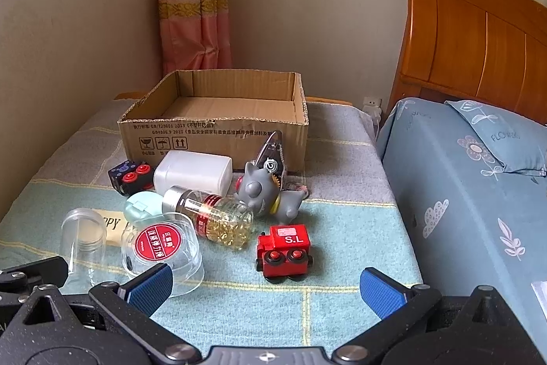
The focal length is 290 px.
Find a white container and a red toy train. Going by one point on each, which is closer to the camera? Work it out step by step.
White container: pixel (195, 170), depth: about 33.1 cm
Red toy train: pixel (285, 253), depth: about 26.8 cm
Depths: 26.8 < 33.1
Answer: red toy train
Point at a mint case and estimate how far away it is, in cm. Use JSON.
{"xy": [142, 208], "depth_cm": 30.6}
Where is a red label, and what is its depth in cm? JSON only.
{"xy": [162, 249], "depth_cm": 24.5}
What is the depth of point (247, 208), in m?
0.299
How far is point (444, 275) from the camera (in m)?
0.597
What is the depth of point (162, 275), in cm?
11.6
